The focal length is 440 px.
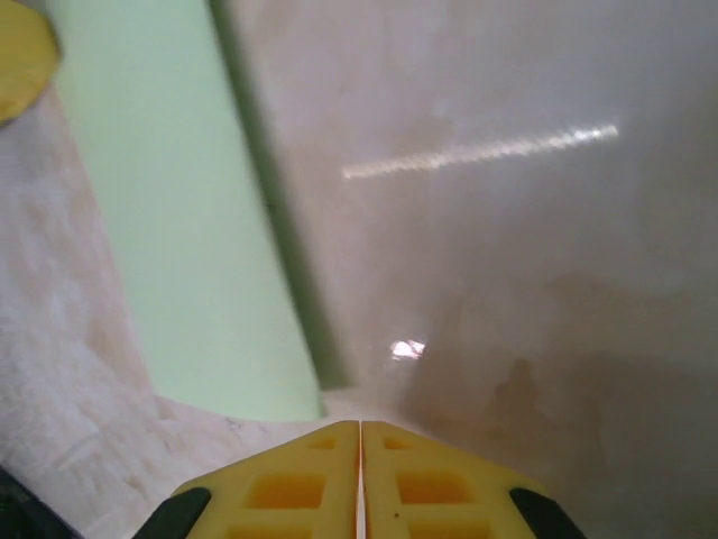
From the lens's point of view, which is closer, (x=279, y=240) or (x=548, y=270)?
(x=548, y=270)

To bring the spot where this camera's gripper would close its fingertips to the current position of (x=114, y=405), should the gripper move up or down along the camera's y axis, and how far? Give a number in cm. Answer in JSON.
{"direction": "down", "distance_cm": 2.5}

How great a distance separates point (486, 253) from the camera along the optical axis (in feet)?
0.257

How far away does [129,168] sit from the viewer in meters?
0.139

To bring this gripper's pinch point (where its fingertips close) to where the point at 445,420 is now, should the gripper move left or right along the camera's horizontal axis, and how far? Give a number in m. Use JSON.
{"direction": "right", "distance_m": 0.018}

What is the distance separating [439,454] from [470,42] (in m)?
0.068

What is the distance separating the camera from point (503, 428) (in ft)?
0.281

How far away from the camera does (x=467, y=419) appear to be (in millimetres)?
90

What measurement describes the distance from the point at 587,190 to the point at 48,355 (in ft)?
0.893

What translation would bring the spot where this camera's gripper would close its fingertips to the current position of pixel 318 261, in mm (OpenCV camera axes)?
(-10, -38, 9)

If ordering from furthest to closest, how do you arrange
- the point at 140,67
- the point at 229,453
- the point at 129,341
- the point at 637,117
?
the point at 129,341, the point at 229,453, the point at 140,67, the point at 637,117

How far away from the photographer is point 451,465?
70 millimetres

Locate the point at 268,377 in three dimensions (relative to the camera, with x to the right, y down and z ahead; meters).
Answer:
(-0.026, 0.029, 0.126)

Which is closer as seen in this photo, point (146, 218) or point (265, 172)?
point (265, 172)

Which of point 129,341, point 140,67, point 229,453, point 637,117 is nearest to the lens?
point 637,117

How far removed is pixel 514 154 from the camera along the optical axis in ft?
0.233

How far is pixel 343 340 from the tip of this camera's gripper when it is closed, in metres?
0.023

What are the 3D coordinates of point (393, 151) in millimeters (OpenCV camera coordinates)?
(6, -23, 83)

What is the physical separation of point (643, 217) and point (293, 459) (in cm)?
6.5

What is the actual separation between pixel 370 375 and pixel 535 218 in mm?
52

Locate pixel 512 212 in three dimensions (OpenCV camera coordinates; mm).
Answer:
(26, -10, 74)

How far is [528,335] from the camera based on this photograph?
7.8 centimetres

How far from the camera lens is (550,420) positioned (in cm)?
8.0

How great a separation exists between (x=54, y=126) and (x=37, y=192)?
0.134 ft

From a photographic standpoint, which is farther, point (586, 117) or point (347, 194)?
point (347, 194)

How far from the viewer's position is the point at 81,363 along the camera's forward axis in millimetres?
211

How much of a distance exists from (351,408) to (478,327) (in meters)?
0.042
